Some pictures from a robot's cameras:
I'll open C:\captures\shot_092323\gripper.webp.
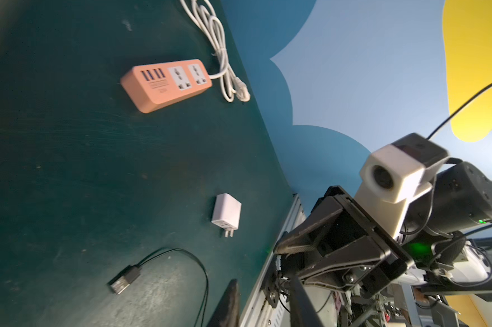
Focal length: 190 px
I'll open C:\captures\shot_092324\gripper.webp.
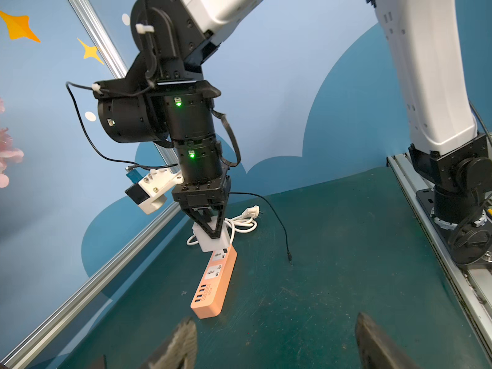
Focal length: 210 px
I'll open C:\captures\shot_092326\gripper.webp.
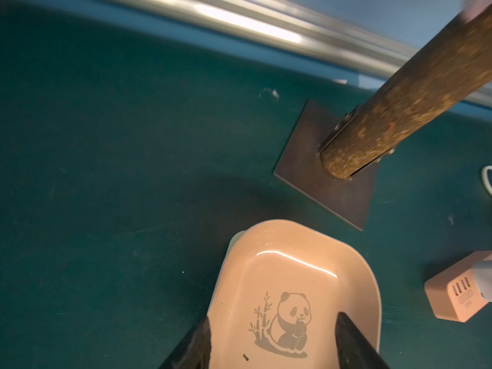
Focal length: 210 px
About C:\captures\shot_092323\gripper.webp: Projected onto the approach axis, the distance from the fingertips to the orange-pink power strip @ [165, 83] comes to 23.6cm.
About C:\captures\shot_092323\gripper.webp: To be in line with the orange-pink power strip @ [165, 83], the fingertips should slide 14.4cm left.
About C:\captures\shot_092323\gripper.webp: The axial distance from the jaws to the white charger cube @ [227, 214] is 20.5cm.
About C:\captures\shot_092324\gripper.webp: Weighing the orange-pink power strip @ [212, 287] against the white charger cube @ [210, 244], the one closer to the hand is the white charger cube.
